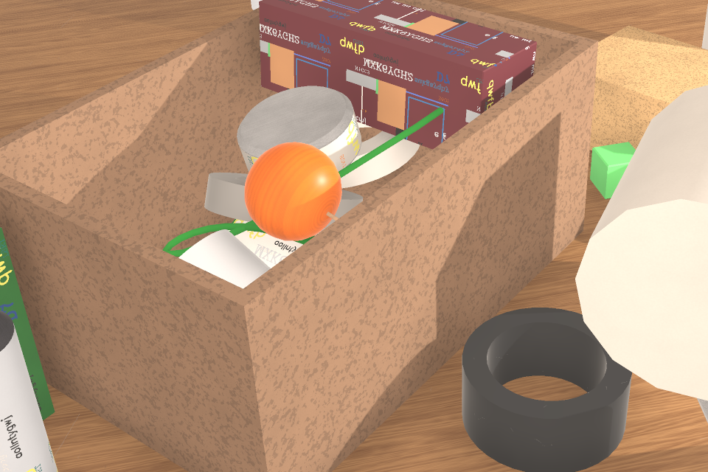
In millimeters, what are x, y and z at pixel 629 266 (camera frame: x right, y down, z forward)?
(104, 12, 411)

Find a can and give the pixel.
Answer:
(302, 123)

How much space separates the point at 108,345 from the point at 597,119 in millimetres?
506

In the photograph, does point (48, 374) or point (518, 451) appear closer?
point (518, 451)

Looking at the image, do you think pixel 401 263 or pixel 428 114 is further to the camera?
pixel 428 114

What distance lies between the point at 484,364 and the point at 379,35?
25.3 cm

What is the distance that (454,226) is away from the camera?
0.718 m

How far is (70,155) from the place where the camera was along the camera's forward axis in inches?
30.14

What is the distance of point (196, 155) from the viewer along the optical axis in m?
0.868

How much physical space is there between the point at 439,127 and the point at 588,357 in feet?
0.630

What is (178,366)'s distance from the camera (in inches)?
25.23

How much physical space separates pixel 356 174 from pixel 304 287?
0.742 ft

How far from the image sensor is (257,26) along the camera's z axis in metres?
0.875

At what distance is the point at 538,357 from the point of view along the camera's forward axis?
29.44 inches

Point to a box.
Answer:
[392,61]

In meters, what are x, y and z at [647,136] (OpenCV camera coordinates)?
(0.125, -0.042, 0.464)

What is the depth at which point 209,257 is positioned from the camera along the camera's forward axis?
686mm

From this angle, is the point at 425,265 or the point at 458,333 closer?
the point at 425,265

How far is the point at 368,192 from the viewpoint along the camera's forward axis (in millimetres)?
959
